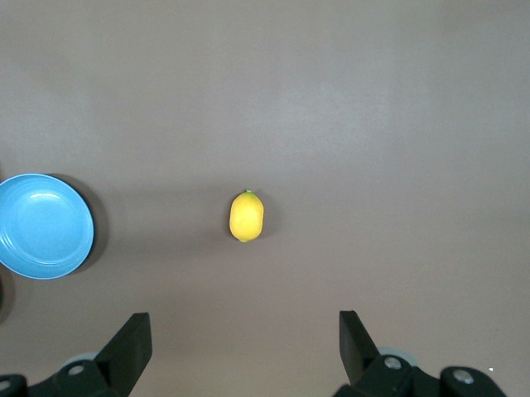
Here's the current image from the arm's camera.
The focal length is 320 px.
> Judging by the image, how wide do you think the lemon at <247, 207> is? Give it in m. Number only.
0.056
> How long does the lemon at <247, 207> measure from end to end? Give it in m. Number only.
0.094
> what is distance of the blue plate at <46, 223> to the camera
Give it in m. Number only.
0.594
